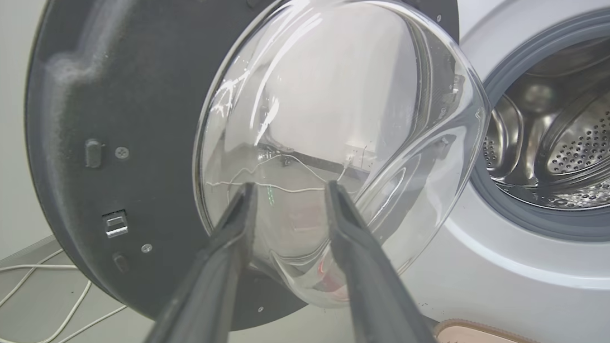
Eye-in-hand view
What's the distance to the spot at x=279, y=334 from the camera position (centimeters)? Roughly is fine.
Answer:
61 cm.
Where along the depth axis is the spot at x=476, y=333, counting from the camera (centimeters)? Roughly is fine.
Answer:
48 cm.
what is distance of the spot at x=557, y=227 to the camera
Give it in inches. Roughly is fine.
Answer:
18 in.
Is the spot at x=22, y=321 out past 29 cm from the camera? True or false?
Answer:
True.
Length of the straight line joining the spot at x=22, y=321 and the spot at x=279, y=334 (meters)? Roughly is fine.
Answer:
0.64 m.
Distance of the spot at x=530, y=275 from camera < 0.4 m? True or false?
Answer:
False.
